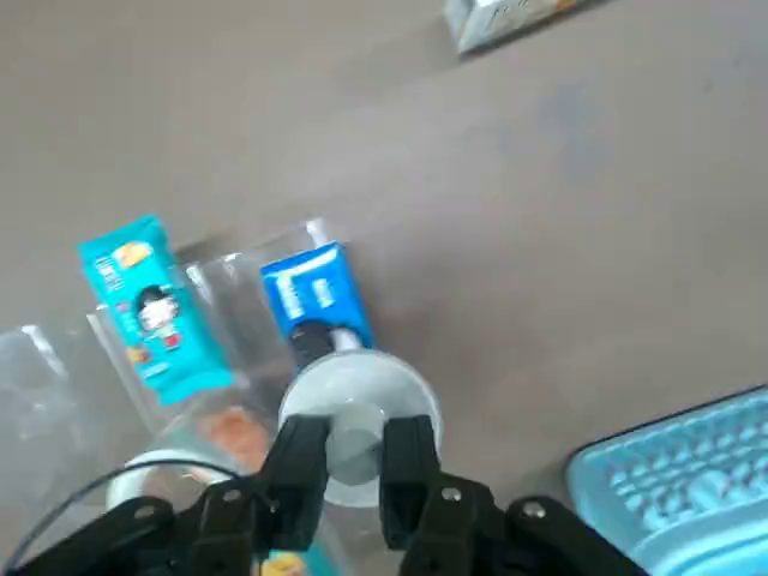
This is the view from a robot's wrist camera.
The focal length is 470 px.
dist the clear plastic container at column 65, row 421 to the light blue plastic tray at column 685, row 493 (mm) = 534
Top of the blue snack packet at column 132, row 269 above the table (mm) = 127
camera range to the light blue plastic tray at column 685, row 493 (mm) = 326
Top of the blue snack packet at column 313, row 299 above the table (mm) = 85
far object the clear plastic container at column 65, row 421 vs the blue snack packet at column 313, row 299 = clear plastic container
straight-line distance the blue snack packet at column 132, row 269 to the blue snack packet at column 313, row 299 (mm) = 120
